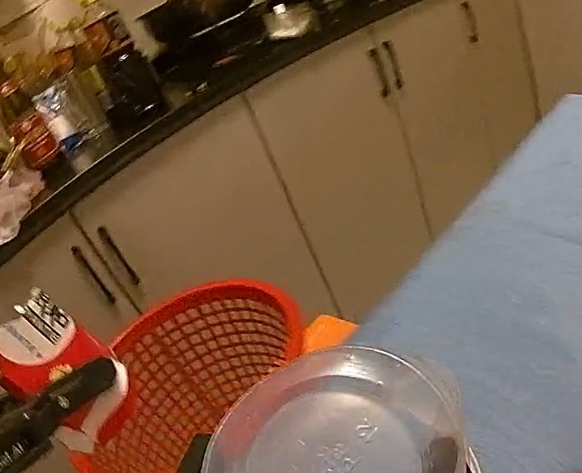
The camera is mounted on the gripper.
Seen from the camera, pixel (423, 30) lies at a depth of 120 cm.
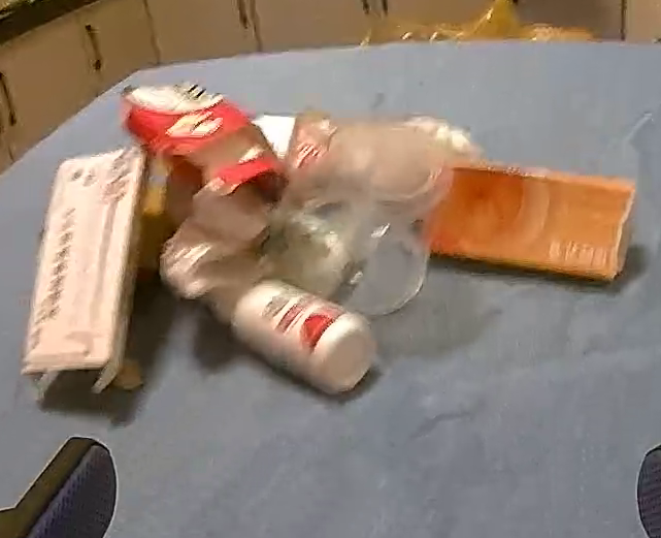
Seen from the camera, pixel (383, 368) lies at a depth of 26 cm.
